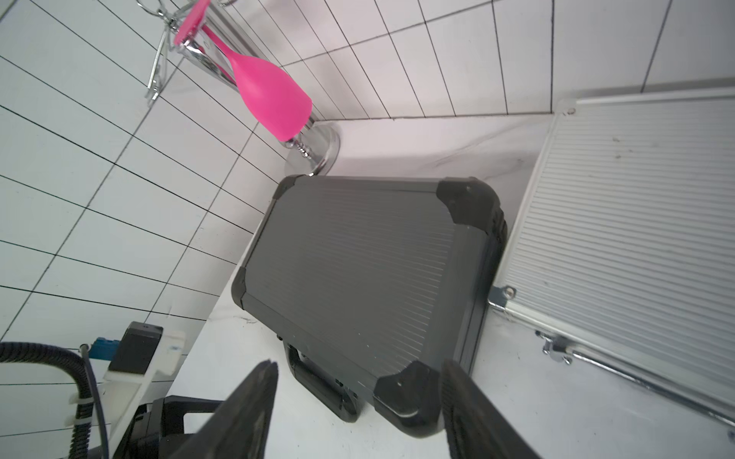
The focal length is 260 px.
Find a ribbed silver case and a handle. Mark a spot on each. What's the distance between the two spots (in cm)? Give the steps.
Ribbed silver case: at (618, 262), depth: about 18.7 cm
Handle: at (340, 402), depth: about 30.1 cm
Gap across the image: about 26.9 cm
Depth gap = 30.1 - 18.7 = 11.4 cm
Distance = sqrt(gap across the image^2 + depth gap^2) = sqrt(26.9^2 + 11.4^2) = 29.2 cm
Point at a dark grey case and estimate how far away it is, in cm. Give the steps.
Position in the image: (366, 273)
Edges: (330, 408), (391, 179)
Span in pixels = sqrt((391 - 330)^2 + (408 - 179)^2) = 237 px
Physical span: about 26.4 cm
Depth = focal length * physical span / span in pixels = 260 * 26.4 / 237 = 29.0 cm
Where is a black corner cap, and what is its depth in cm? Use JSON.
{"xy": [407, 400], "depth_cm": 20.5}
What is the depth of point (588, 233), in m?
0.20
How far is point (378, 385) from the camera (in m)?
0.22
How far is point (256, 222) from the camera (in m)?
0.64
